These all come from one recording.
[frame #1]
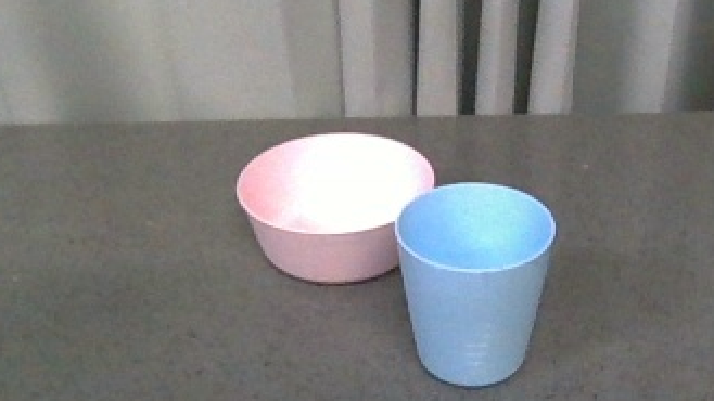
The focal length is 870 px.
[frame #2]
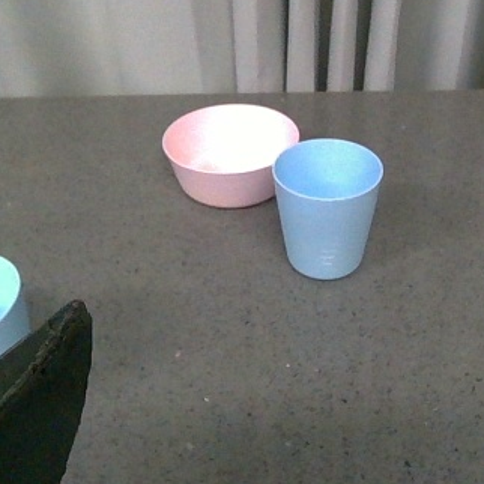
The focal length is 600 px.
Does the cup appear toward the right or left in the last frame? right
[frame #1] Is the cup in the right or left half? right
